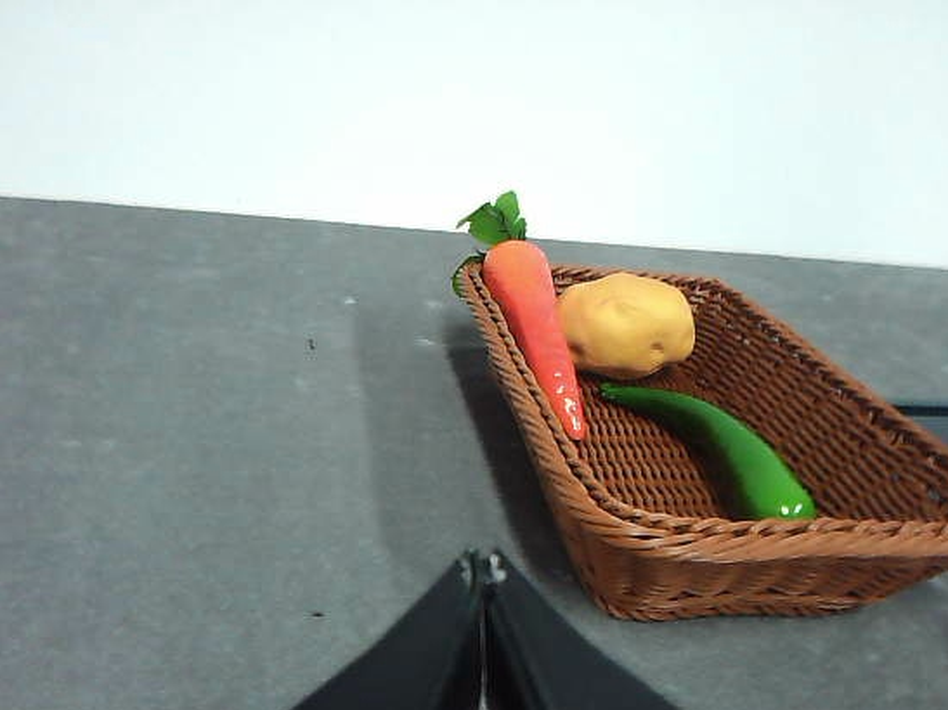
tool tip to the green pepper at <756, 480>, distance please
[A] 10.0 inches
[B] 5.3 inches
A
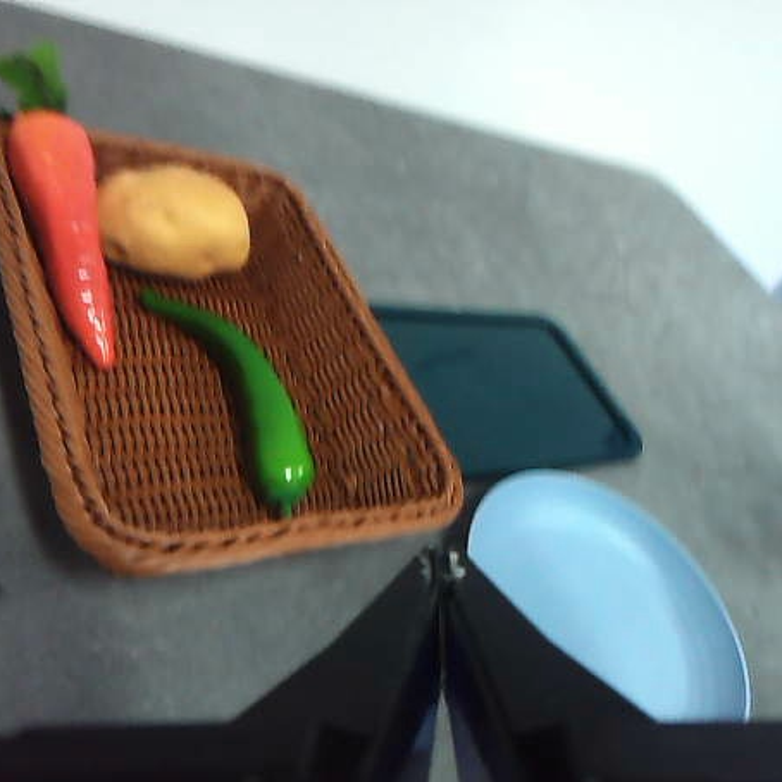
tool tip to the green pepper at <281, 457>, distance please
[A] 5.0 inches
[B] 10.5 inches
B
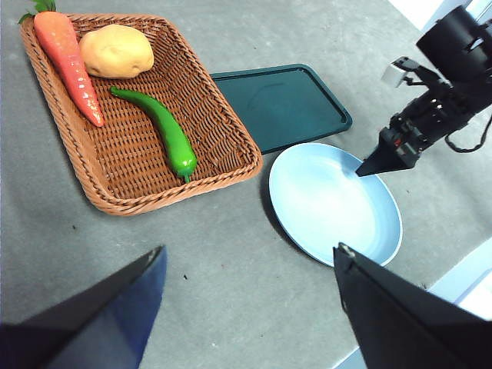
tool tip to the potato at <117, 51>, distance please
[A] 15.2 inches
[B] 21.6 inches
A
